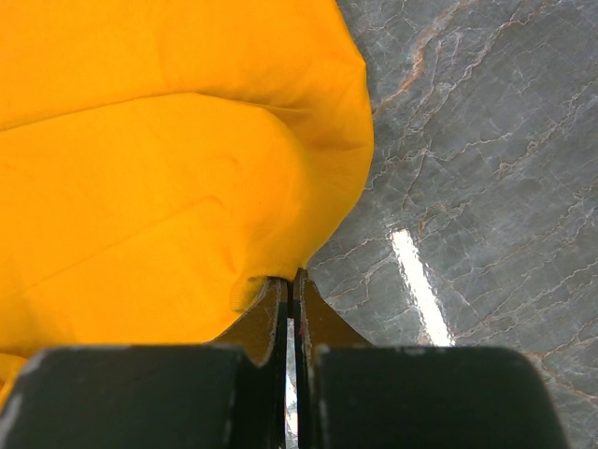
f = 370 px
> I want to know how far the point at x=438, y=195 is from the camera.
approximately 26.3 centimetres
> Could you estimate how far the point at x=213, y=167 is from the camera?
approximately 28.4 centimetres
> If you measured from the camera, would the point at x=315, y=104 or the point at x=15, y=301 be closer?
the point at x=315, y=104
